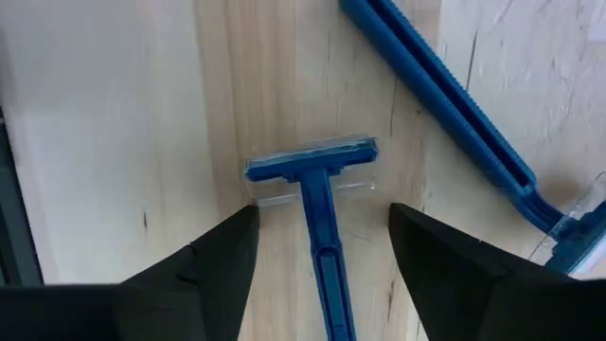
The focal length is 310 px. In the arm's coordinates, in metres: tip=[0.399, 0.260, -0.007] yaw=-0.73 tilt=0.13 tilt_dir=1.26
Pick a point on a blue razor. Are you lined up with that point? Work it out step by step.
Blue razor: pixel (317, 205)
Spot straight below the gripper: (331, 221)
Offset right in the image: about -0.004 m
Offset up in the image: about 0.012 m
Image right, in the arm's axes = (cos(yaw), sin(yaw)) = (cos(-0.73), sin(-0.73)) = (0.745, -0.667)
Image up, in the arm's axes = (-sin(yaw), cos(yaw)) = (0.667, 0.745)
Move = offset right * image right + offset up * image up = -0.004 * (0.745, -0.667) + 0.012 * (0.667, 0.745) = (0.005, 0.012) m
Target = tip + move = (0.399, 0.260) + (0.005, 0.012) = (0.404, 0.272) m
Length of the move = sqrt(0.005^2 + 0.012^2) = 0.013 m
Lined up (within 0.02 m)? 0.013 < 0.02, so yes
